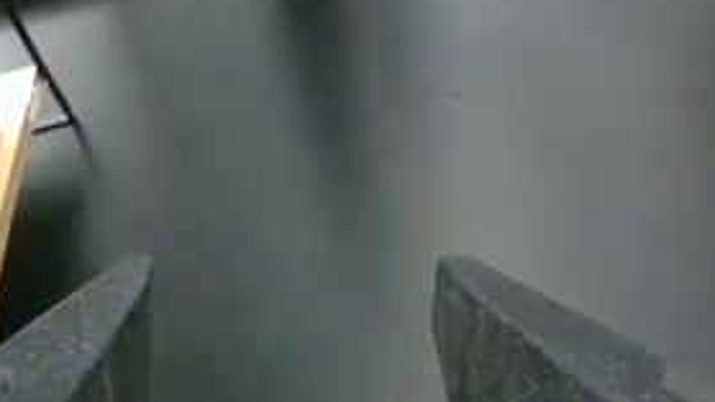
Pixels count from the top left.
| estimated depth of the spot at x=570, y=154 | 0.407 m. |
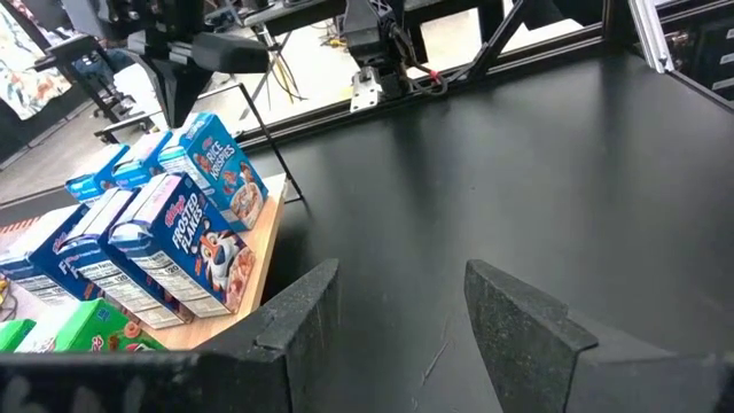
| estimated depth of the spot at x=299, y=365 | 0.067 m. |
